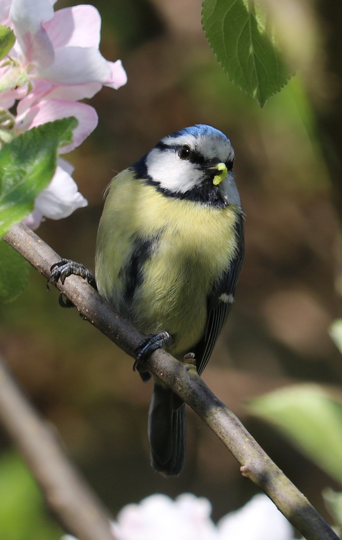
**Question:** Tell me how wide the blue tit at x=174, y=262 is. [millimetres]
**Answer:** Maybe 46 millimetres.

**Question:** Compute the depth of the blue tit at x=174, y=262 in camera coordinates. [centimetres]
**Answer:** 26.6 centimetres from the camera.

